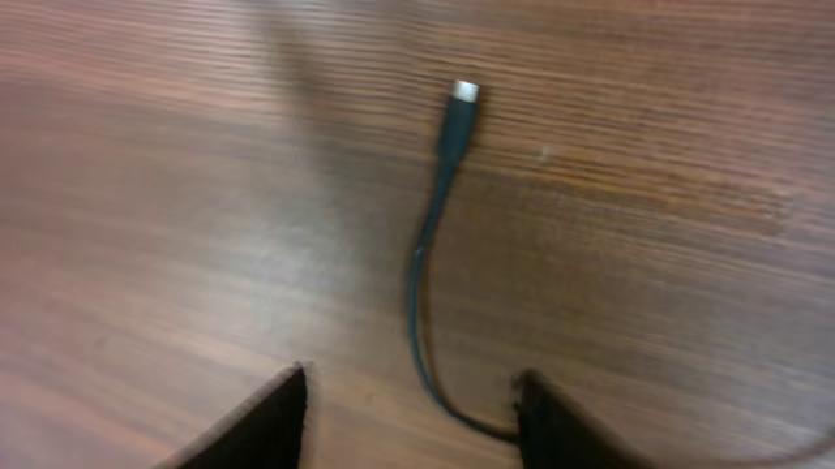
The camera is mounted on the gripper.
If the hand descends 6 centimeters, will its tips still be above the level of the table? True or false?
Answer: True
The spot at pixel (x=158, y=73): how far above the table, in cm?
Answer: 0.0 centimeters
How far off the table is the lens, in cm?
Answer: 17.1 centimeters
